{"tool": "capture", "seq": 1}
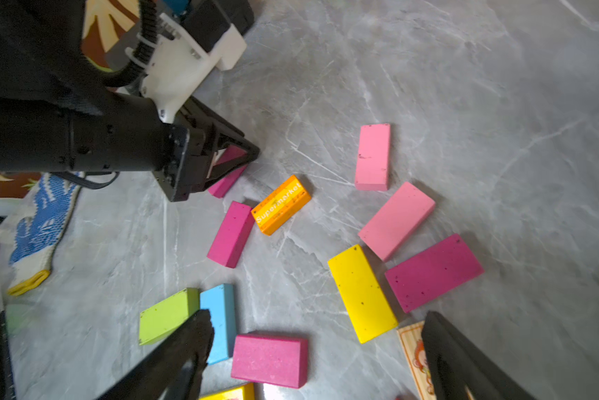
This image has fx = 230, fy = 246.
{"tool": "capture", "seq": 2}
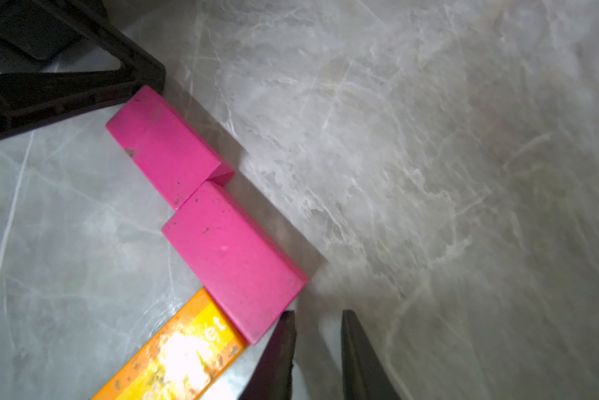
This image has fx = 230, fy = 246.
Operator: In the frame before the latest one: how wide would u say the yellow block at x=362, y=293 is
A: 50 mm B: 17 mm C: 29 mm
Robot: C
